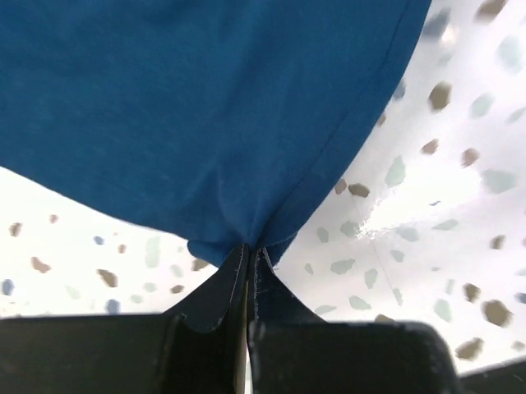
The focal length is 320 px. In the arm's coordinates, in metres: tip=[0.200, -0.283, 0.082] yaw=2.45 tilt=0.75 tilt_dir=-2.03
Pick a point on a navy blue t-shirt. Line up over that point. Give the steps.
Navy blue t-shirt: at (206, 107)
Going straight down, the gripper lands at: (271, 229)
Offset right in the picture ≈ -0.049 m
Offset up in the picture ≈ 0.079 m
Picture right, in the arm's axes = (cos(yaw), sin(yaw)) = (cos(2.45), sin(2.45)) = (-0.770, 0.638)
Picture up, in the arm's axes = (-sin(yaw), cos(yaw)) = (-0.638, -0.770)
Move = offset right × picture right + offset up × picture up = -0.049 × (-0.770, 0.638) + 0.079 × (-0.638, -0.770) = (-0.013, -0.092) m
Target = tip + move = (0.200, -0.283) + (-0.013, -0.092) = (0.187, -0.375) m
Distance to move = √((-0.013)² + (-0.092)²) = 0.093 m
Lined up before moving (within 0.02 m)? 0.093 ≥ 0.02, so no
